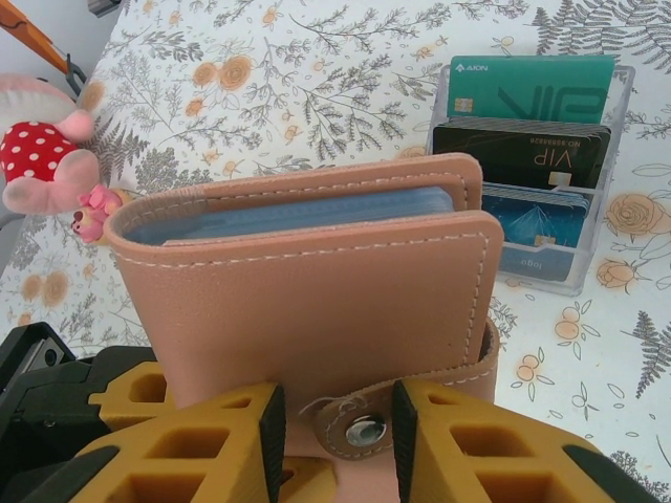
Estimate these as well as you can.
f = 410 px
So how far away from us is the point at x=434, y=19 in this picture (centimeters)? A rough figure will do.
Roughly 34 cm from the viewpoint.
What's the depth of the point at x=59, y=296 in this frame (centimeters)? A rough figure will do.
Maybe 45 cm.
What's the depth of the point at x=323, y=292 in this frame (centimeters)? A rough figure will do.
I'd estimate 7 cm.
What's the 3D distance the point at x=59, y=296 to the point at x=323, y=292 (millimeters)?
I'd say 481 mm.
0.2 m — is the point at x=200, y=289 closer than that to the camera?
Yes
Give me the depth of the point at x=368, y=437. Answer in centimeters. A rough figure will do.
I'd estimate 9 cm.
